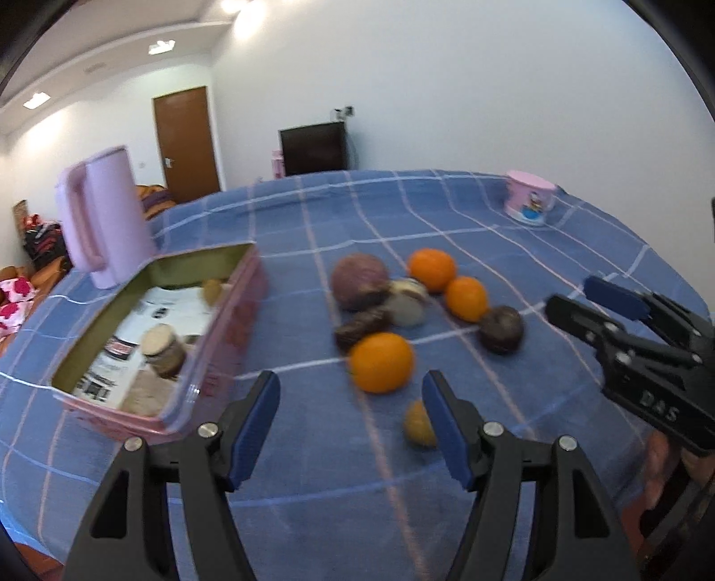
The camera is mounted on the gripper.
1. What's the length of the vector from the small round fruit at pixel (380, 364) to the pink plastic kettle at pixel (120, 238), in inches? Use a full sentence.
The direct distance between the small round fruit at pixel (380, 364) and the pink plastic kettle at pixel (120, 238) works out to 16.5 in.
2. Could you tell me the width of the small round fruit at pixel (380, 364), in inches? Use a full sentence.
Side to side, the width of the small round fruit at pixel (380, 364) is about 1.5 in.
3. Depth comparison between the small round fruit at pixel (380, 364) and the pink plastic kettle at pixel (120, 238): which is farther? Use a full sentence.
When the small round fruit at pixel (380, 364) and the pink plastic kettle at pixel (120, 238) are compared by camera distance, the farther is the pink plastic kettle.
